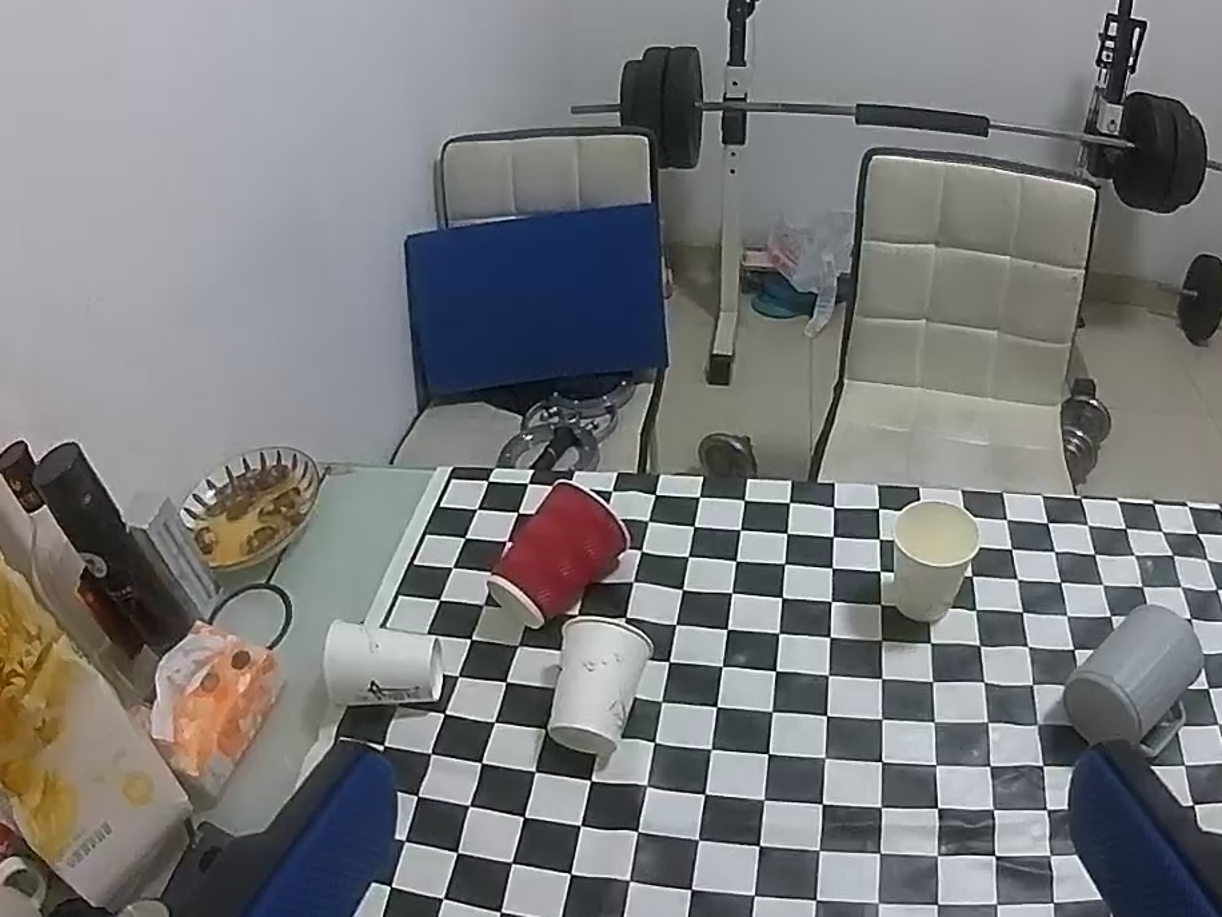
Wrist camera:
Q: For someone facing the camera, would it be right to tell them the grey mug is on their left compared to the cream paper cup located at column 931, row 558?
A: Yes.
Q: If the red cup located at column 560, row 549 tows the grey mug behind it, which way is the pair heading in the image, right or left?
A: Left.
Q: Gust hitting the cream paper cup located at column 931, row 558 on its outward-facing side: would it move left or right in the photo?
A: Left.
